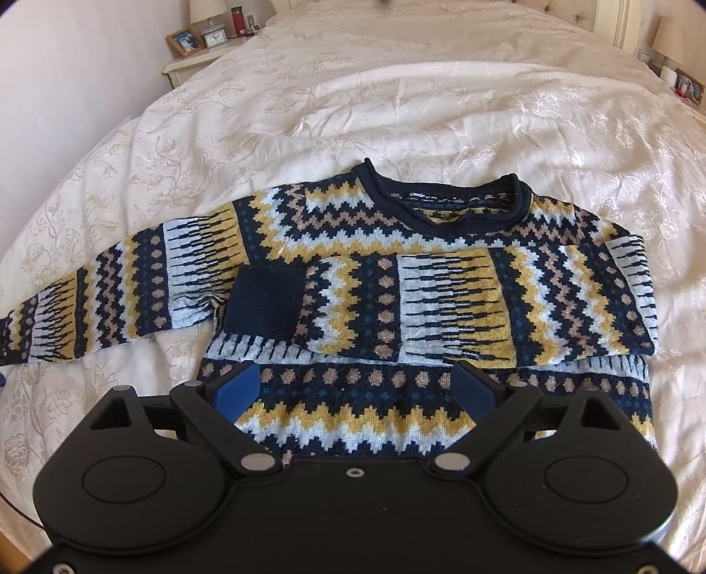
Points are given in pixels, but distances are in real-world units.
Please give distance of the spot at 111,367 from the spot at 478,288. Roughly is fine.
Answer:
about 363 millimetres
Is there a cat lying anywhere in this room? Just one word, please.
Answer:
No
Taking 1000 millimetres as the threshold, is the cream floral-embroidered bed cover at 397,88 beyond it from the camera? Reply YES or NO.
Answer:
NO
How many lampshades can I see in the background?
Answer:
Two lampshades
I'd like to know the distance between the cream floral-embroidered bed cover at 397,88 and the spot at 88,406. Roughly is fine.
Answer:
about 648 millimetres
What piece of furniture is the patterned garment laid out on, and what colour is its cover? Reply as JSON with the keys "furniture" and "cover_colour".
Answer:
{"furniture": "bed", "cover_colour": "cream"}
